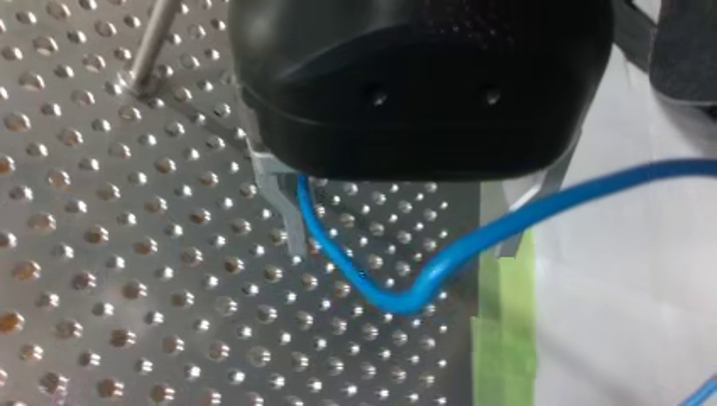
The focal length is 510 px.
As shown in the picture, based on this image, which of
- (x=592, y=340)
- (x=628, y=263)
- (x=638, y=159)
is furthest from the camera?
(x=638, y=159)

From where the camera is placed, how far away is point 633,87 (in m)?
0.552

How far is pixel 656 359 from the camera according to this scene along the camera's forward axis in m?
0.424

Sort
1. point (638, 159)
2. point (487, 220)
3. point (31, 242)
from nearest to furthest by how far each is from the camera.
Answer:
point (31, 242)
point (487, 220)
point (638, 159)

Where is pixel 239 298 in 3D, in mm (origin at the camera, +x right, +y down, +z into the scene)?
(-59, 38, 243)

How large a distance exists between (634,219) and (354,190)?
0.306 m

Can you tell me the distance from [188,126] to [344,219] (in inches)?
3.78

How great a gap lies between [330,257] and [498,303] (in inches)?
5.02

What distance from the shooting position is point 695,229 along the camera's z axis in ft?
1.749

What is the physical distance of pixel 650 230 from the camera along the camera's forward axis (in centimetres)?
48.0

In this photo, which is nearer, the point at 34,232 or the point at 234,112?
the point at 34,232

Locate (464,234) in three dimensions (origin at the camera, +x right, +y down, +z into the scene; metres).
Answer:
(0.066, 0.010, 0.338)

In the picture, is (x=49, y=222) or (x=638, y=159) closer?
(x=49, y=222)

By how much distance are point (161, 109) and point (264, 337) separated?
0.395ft

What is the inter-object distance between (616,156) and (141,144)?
1.388ft

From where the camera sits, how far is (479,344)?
12.46 inches

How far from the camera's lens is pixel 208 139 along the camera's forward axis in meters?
0.259

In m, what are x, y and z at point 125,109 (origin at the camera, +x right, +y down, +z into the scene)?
(-0.111, -0.051, 0.240)

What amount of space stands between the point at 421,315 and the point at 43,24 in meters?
0.238

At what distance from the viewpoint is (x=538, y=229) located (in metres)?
0.385

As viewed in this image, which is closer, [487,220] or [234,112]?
[234,112]

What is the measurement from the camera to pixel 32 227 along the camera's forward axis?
20.5 centimetres

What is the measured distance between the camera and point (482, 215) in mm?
354
